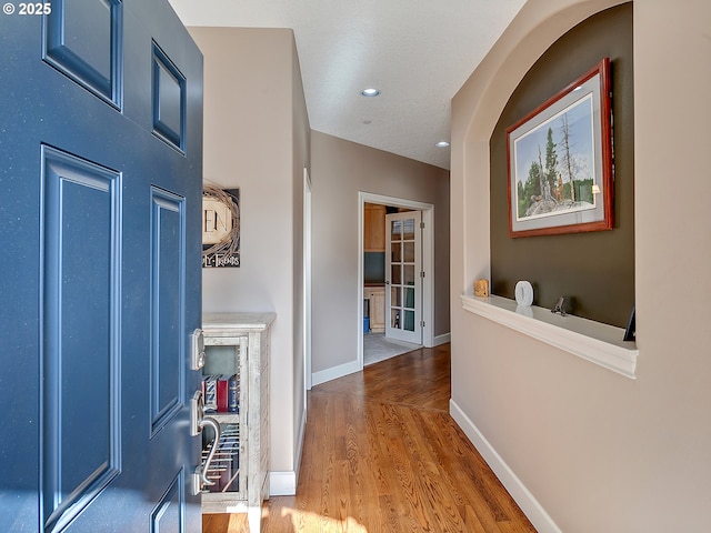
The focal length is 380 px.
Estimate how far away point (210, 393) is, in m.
1.869
